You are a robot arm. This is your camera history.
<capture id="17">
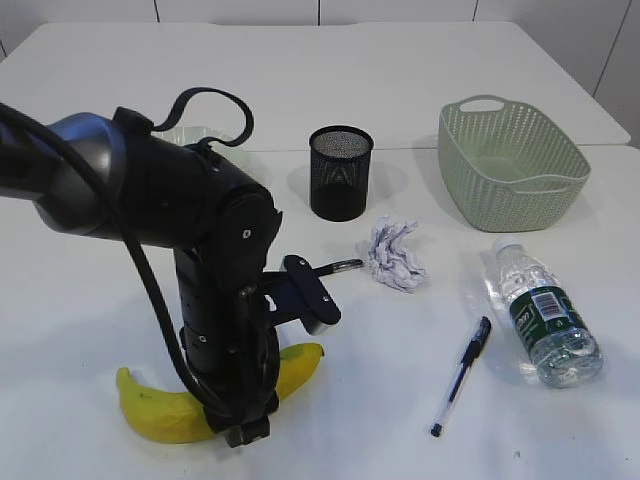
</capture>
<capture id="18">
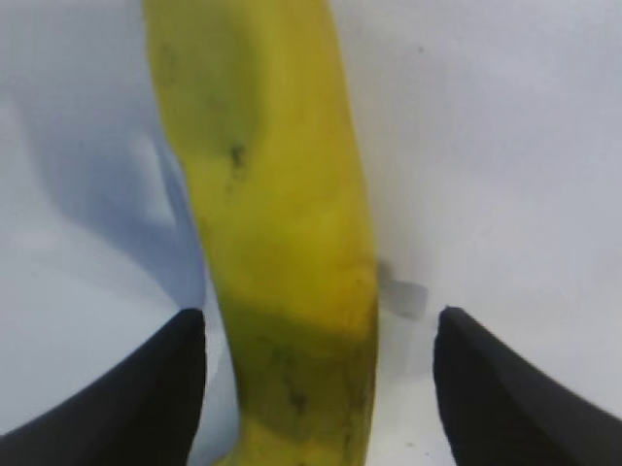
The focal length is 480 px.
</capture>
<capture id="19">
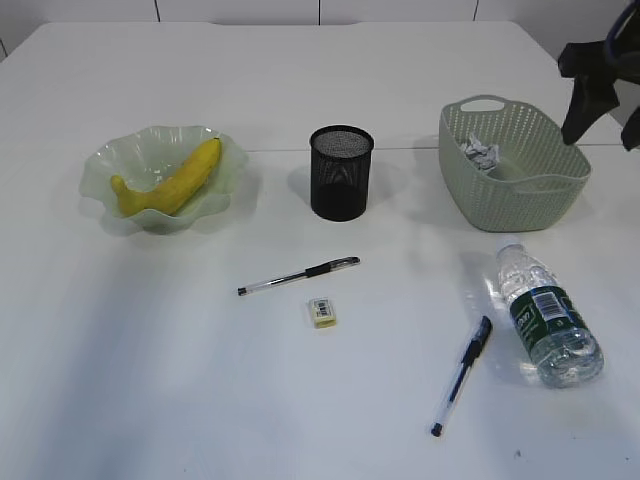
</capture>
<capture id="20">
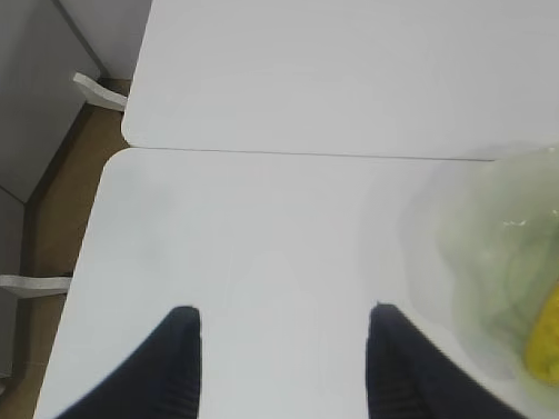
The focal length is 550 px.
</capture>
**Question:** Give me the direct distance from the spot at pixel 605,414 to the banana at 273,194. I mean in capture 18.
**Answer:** About 6.2 cm, straight-line.

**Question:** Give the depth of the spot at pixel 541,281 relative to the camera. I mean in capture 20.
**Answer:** Close to 47.2 cm.

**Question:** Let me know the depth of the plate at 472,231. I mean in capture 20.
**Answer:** Around 48.1 cm.

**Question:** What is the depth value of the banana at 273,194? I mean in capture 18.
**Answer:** Approximately 8.2 cm.

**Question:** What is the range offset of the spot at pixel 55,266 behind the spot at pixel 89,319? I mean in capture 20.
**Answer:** The spot at pixel 55,266 is 80.9 cm farther back.

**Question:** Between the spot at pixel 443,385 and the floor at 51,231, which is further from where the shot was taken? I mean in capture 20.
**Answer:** The floor at 51,231 lies farther out.

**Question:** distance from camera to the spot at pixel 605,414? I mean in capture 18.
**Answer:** Maybe 7.4 cm.

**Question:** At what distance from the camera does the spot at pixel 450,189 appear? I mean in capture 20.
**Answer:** Estimated at 51.1 cm.

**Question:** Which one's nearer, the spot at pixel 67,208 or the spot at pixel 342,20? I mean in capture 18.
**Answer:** The spot at pixel 342,20, it seems.

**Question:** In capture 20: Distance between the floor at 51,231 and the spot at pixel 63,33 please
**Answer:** Close to 48.9 cm.

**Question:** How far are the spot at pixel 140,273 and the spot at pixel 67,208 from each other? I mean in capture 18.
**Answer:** Approximately 2.5 cm.

